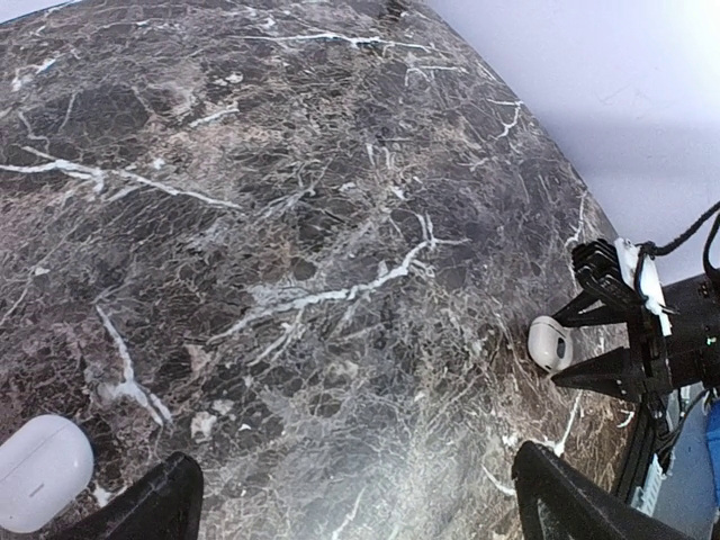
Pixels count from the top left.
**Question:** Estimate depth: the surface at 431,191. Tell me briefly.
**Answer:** The surface at 431,191 sits 32.7 centimeters from the camera.

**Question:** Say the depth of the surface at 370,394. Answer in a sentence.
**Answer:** Judging by eye, the surface at 370,394 is 22.7 centimeters from the camera.

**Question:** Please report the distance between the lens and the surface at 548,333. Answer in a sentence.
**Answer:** The surface at 548,333 lies at roughly 30.2 centimeters from the camera.

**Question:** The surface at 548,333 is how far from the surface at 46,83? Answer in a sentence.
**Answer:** Measured in 3D, the distance from the surface at 46,83 to the surface at 548,333 is 45.0 centimeters.

